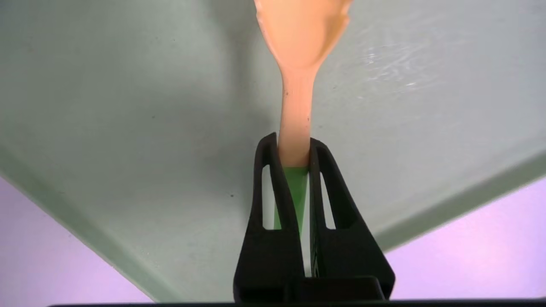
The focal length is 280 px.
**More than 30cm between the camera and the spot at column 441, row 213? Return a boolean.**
False

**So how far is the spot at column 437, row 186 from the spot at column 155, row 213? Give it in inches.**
Straight line: 7.1in.

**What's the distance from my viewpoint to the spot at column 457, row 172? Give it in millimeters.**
Approximately 172mm.

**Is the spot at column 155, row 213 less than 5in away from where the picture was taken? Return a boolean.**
False

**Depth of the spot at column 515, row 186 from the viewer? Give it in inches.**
I'd estimate 6.8in.

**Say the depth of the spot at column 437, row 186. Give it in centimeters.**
Roughly 17.5cm from the viewpoint.

